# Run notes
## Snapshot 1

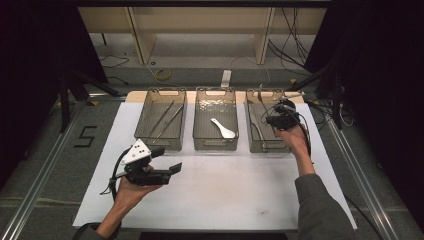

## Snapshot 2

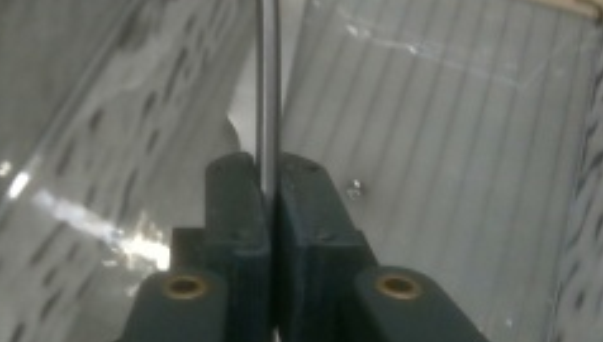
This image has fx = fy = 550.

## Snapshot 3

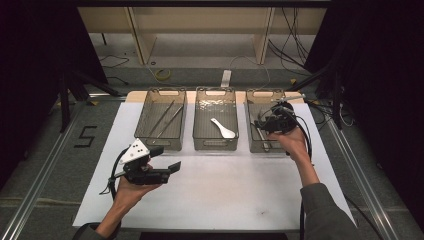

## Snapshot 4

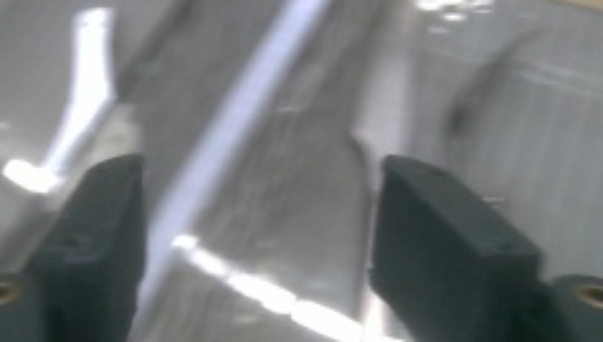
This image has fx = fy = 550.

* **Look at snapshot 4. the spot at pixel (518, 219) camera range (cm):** 23.1
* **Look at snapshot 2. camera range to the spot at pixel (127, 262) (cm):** 19.2
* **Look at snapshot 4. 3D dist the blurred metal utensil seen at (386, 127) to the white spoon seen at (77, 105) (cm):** 13.9
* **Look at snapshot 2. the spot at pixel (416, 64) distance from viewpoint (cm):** 24.1
